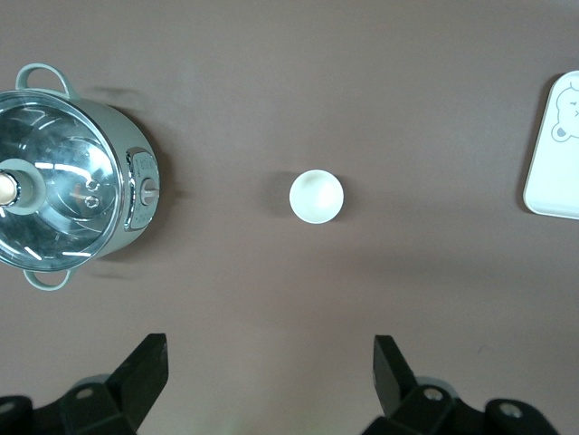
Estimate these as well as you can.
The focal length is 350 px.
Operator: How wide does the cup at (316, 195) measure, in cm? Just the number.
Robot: 8.1
